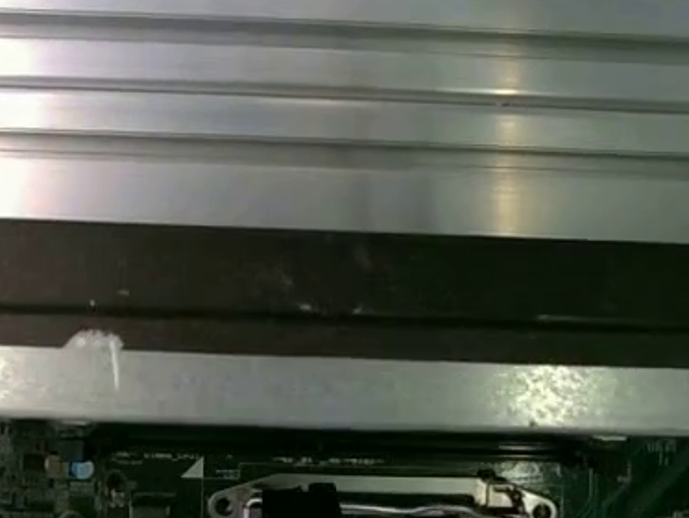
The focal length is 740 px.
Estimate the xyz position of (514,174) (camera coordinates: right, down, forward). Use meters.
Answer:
(0.059, -0.030, 0.264)

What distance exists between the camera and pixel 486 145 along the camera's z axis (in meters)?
0.260

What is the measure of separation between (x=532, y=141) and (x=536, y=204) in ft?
0.072

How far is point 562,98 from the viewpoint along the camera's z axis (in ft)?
0.867

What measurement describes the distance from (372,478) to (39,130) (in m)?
0.156

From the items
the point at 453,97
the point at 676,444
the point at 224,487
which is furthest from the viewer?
the point at 453,97

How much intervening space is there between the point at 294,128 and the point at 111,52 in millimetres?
68

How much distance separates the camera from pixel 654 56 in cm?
26.8

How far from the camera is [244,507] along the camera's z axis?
0.212 metres

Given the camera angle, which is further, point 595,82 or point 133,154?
point 595,82

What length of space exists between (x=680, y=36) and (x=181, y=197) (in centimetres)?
18.3

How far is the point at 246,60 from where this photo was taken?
24.7 cm

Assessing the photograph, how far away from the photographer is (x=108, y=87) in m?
0.242

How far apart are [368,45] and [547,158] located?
2.92 inches

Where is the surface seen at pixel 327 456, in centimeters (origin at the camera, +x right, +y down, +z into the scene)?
(-0.5, 5.7, 21.7)

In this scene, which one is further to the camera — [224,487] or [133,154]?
[133,154]

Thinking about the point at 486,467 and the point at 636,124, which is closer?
the point at 486,467

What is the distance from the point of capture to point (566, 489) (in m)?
0.229

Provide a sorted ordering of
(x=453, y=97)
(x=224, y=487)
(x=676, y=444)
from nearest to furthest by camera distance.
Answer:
1. (x=224, y=487)
2. (x=676, y=444)
3. (x=453, y=97)

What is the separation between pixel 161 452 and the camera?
0.692 feet

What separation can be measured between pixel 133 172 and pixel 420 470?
13.3cm

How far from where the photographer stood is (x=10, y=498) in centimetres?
20.4

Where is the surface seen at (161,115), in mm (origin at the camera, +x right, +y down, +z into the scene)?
(-63, -49, 244)
